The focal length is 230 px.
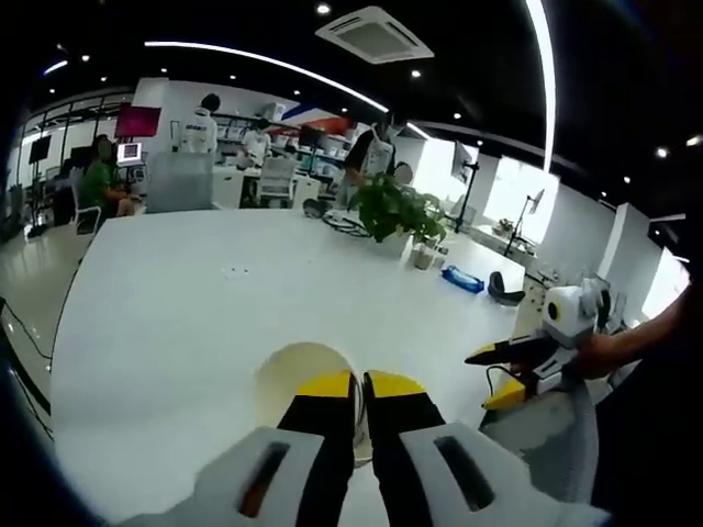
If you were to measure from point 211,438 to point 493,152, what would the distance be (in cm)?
671.1

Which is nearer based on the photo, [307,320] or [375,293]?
[307,320]

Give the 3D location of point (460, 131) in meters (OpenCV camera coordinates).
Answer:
(2.555, -3.293, 4.667)

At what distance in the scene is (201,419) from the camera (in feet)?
0.633

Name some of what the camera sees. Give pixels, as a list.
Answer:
- single paper cup [302, 380]

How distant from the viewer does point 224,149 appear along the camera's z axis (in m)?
3.792

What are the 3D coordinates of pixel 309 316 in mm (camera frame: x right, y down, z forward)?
(-98, 106, 459)

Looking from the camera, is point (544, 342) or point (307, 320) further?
point (307, 320)

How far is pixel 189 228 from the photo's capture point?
0.676m

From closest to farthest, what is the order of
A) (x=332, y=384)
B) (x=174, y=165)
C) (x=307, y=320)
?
(x=332, y=384) → (x=307, y=320) → (x=174, y=165)

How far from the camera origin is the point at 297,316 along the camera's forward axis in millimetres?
449

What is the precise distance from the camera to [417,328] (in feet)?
1.680

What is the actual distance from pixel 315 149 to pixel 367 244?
371.8 cm

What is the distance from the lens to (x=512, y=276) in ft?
3.942

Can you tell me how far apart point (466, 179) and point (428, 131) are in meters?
4.473

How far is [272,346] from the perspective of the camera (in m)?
0.358

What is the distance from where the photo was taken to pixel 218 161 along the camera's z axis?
368.0 centimetres

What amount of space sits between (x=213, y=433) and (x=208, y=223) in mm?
805
